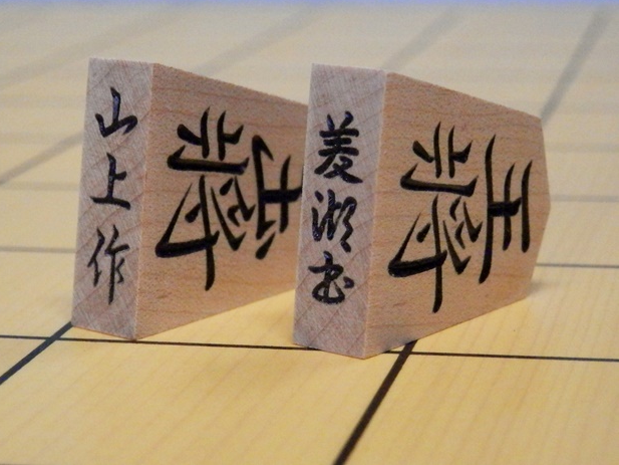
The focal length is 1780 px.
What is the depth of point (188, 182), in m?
0.195
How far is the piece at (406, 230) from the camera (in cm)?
19.1
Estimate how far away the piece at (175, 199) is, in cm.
20.0
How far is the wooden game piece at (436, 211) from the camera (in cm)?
19.1
